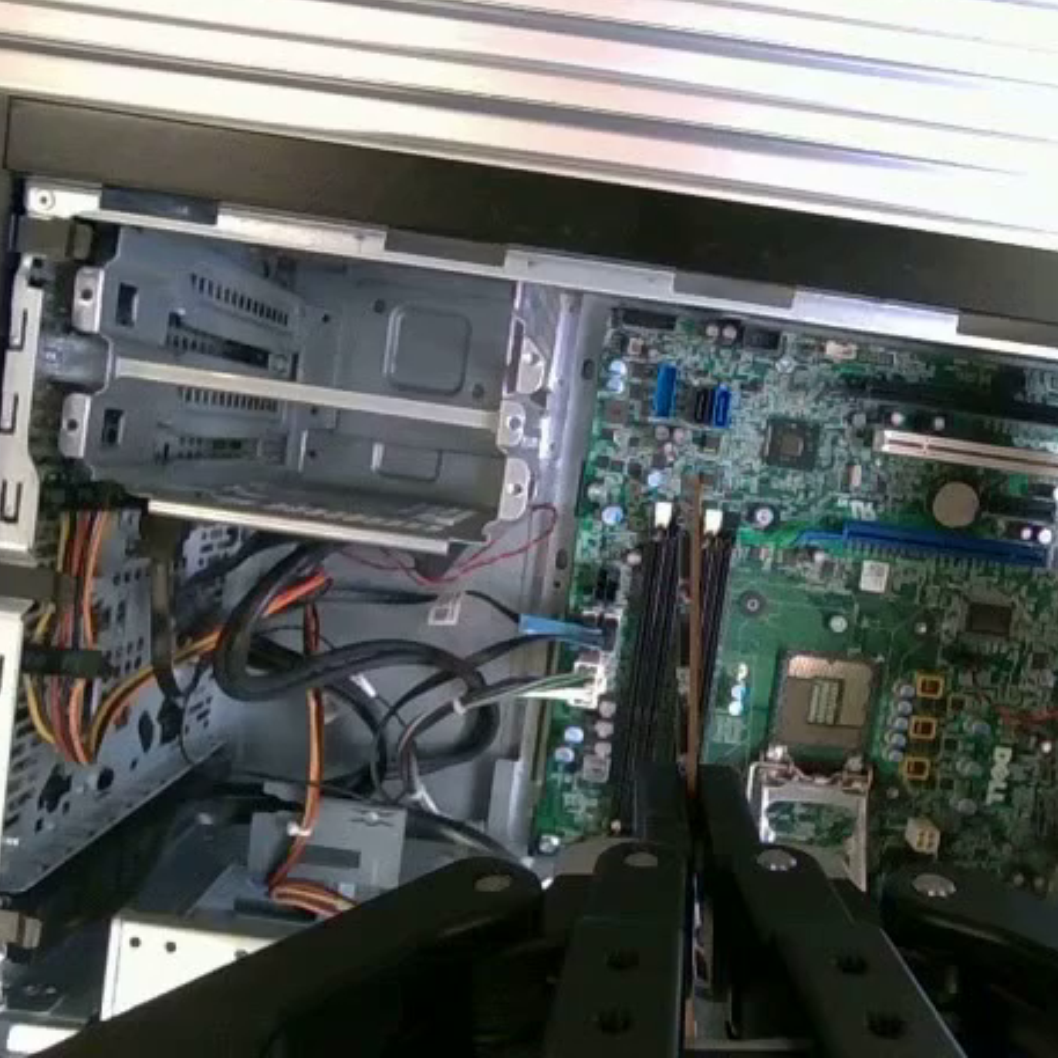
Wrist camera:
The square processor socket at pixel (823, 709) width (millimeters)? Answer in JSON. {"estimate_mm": 41}
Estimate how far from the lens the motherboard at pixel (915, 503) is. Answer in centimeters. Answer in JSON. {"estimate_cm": 39.7}
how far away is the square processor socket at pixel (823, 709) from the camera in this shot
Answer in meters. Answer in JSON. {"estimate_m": 0.402}
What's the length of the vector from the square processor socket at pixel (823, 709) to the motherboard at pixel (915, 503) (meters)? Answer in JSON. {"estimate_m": 0.099}
